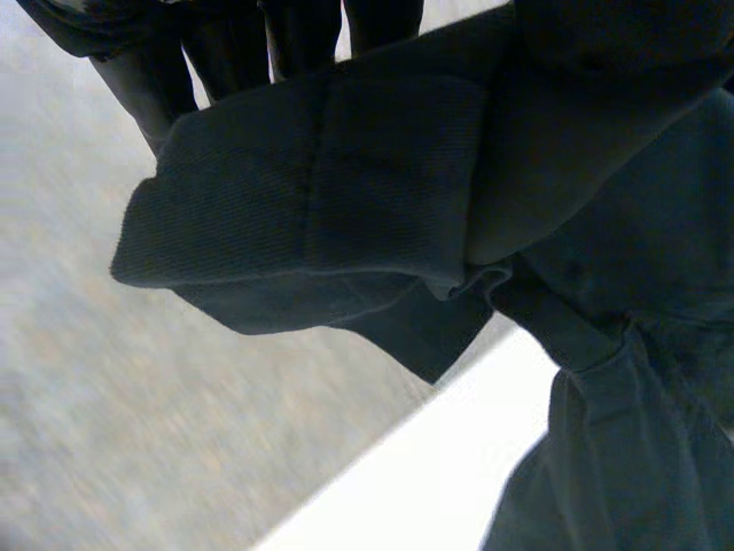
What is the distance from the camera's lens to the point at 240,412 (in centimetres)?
66.9

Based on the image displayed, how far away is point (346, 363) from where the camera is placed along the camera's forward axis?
2.380 ft

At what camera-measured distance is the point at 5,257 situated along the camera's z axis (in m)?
0.58

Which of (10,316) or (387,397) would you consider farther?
(387,397)

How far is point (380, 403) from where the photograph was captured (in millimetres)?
742

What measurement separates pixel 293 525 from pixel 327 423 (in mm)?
153

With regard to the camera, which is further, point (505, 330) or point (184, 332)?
point (505, 330)

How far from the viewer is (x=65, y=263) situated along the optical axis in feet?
1.97

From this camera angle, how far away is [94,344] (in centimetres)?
60.9

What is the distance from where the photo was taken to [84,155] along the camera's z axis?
60.9cm

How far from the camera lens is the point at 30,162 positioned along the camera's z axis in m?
0.59

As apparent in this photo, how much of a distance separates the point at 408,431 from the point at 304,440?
166 millimetres

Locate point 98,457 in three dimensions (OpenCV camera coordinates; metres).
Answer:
(-0.367, 0.242, 0.607)

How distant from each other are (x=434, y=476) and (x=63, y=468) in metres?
0.49

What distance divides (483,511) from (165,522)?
44.8cm

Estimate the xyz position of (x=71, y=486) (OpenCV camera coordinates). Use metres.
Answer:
(-0.396, 0.277, 0.597)

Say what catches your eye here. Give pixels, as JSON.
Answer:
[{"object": "shorts", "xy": [322, 207]}]

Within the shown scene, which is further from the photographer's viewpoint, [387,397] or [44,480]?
[387,397]
